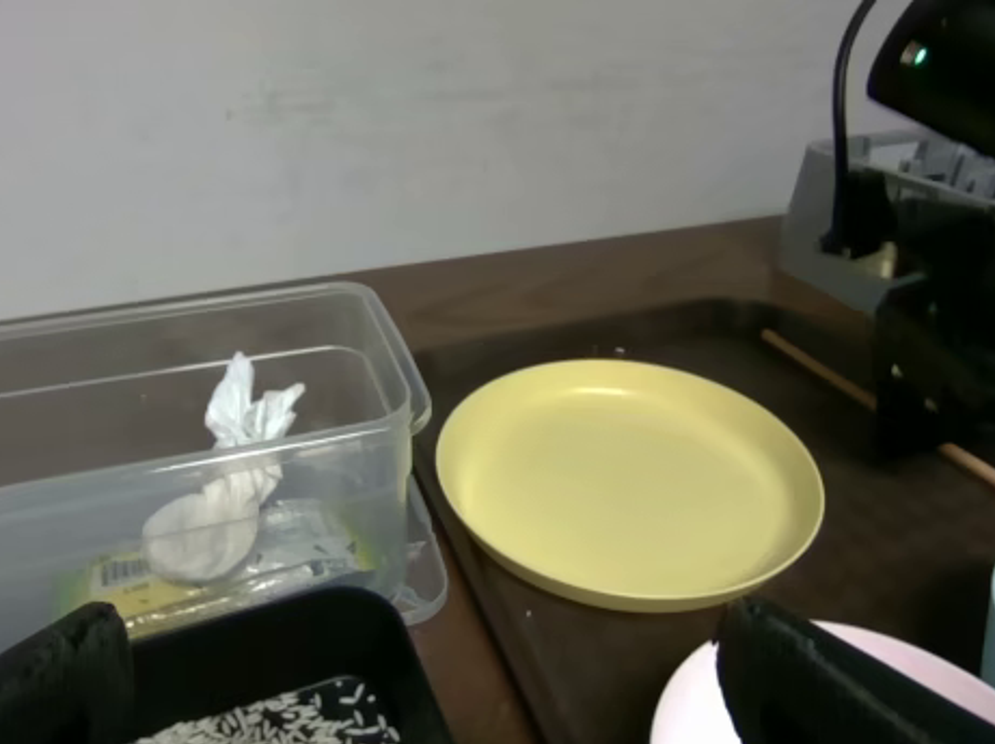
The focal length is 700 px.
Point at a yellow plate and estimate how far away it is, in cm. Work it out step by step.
Location: (633, 484)
Endpoints: (439, 448), (818, 524)
Span in pixels = sqrt((818 - 439)**2 + (524 - 448)**2) = 387 px
Real span ~ 17.9 cm
Depth = focal length * real span / span in pixels = 700 * 17.9 / 387 = 32.4 cm
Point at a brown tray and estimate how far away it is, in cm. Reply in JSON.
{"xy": [892, 572], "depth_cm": 30.7}
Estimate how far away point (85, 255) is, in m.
0.55
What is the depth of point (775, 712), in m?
0.08
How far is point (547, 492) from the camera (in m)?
0.35
